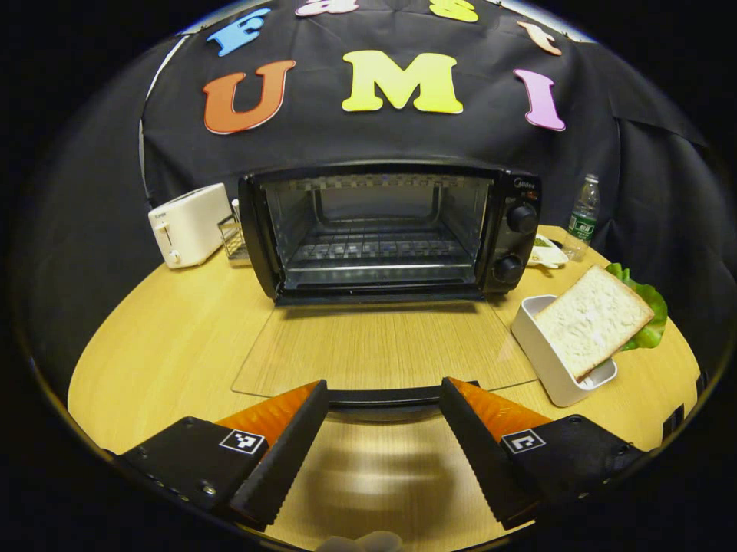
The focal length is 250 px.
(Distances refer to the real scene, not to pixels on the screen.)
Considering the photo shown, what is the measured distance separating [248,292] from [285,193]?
0.623ft

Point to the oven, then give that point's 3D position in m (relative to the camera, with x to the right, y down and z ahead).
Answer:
(390, 230), at (0.040, -0.098, 0.452)

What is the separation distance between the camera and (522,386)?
19.5cm

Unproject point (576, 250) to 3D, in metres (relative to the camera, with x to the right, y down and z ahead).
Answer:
(0.453, -0.068, 0.389)

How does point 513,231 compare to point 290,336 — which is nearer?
point 513,231

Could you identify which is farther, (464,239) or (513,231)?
(464,239)

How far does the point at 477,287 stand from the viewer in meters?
0.299

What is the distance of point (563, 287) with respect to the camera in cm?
33.3

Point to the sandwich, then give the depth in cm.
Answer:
[593, 318], 16.6 cm

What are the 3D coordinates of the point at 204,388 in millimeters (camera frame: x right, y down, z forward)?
(-195, 145, 208)

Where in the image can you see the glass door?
(382, 345)

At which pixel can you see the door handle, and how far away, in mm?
(382, 397), 173 mm

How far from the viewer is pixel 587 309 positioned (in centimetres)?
17.6

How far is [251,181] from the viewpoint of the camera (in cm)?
22.4

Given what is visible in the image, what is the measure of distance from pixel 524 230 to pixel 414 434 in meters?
0.264

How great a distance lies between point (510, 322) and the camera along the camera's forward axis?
280mm

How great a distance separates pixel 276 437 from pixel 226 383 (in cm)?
19.9

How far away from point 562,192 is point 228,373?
40.92 inches

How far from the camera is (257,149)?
1.896ft

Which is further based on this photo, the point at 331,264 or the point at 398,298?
the point at 331,264

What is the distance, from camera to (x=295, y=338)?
28.3 centimetres
